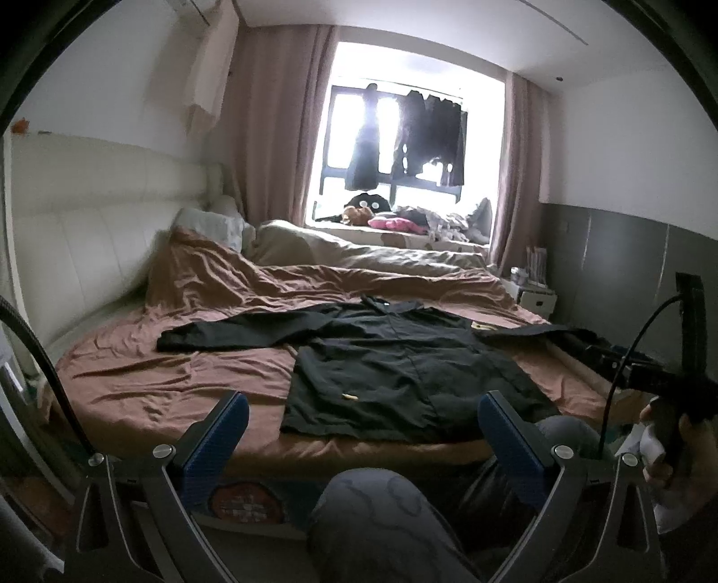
depth offset the point at 513,168 relative to the point at 336,410: 1.2 meters
depth offset the point at 539,338 relative to the point at 352,363: 0.2 meters
dist the point at 539,338 to the point at 513,168: 1.6 meters
d(the point at 557,198, the point at 336,410): 2.3 meters
depth at the point at 484,196: 2.1 meters
